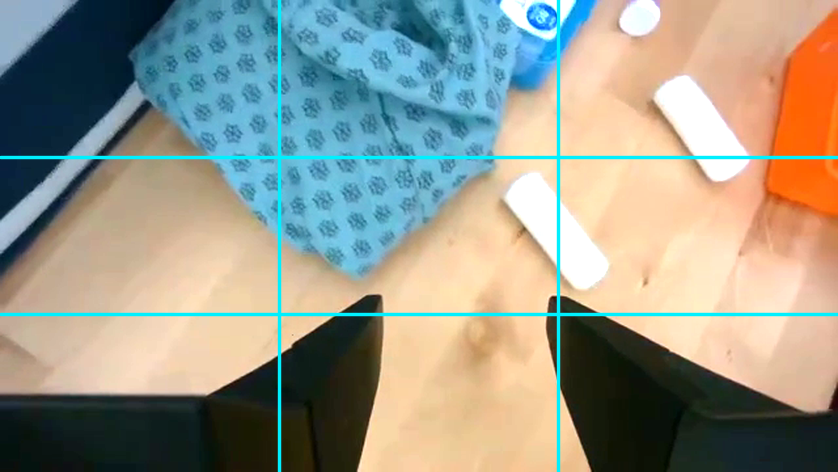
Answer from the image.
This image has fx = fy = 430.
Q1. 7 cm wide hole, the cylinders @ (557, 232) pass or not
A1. yes

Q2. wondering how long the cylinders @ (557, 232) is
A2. 8.3 cm

